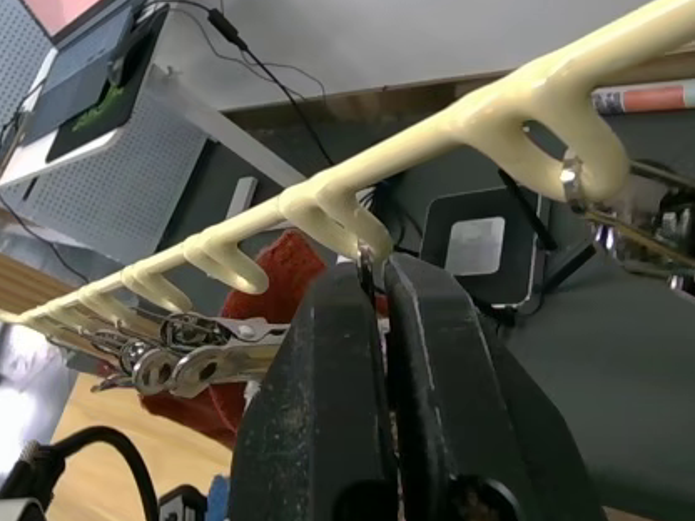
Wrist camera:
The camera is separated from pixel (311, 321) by 7.7 cm.
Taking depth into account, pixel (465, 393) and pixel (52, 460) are 15.9 cm apart.
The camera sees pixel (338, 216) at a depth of 9.6 cm.
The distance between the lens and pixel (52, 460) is 18.6 cm.
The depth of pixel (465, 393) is 6.7 cm.
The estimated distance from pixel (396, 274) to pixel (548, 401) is 2.7 cm.
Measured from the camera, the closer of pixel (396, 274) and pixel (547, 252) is pixel (396, 274).
